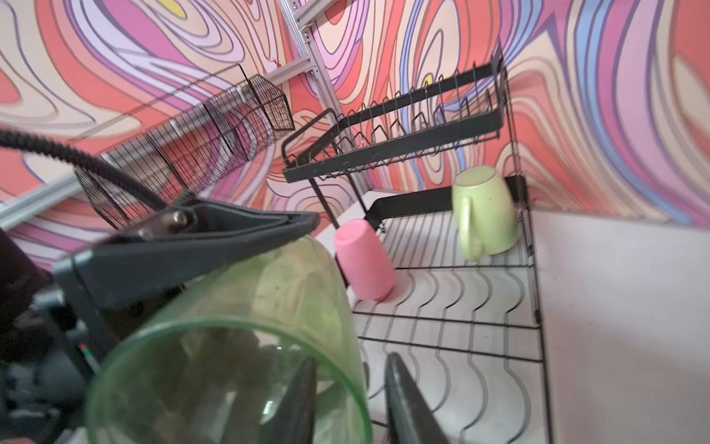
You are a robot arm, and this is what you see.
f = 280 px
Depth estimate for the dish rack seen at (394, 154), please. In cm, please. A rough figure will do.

28 centimeters.

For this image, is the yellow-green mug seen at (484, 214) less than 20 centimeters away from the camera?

Nope.

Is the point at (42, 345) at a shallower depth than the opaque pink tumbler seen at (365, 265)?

Yep.

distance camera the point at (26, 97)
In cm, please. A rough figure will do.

43 centimeters.

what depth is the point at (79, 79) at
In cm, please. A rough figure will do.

47 centimeters.

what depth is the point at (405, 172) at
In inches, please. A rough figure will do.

29 inches.

